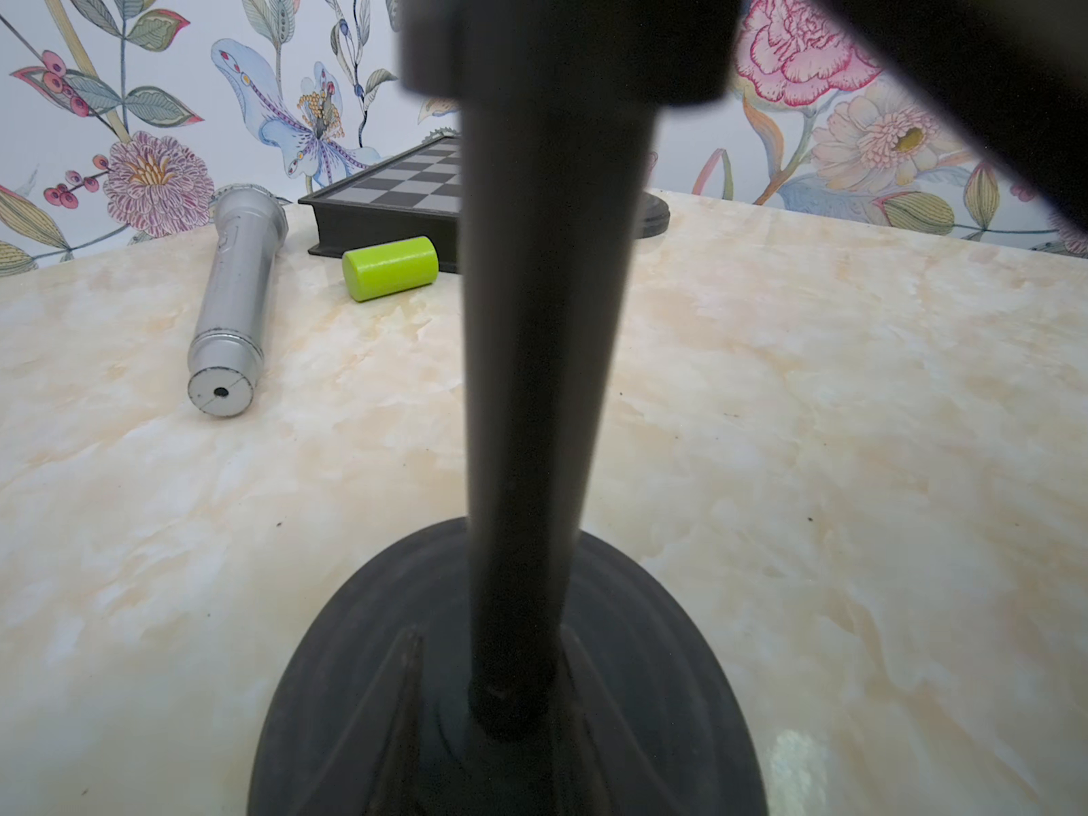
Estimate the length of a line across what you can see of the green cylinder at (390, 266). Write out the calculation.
Actual size ≈ 6.2 cm
Edges: (344, 279), (436, 254)
Size in the image = √((436 - 344)² + (279 - 254)²) = 95 px
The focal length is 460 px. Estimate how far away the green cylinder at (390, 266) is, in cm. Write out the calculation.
Distance from the camera = focal length × actual size / size in the image = 460 × 6.2 / 95 = 30.0 cm
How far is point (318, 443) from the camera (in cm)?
19.8
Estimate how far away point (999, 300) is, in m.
0.326
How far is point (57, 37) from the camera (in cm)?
33.6
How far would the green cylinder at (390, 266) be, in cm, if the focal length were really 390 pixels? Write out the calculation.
Distance from the camera = focal length × actual size / size in the image = 390 × 6.2 / 95 = 25.5 cm
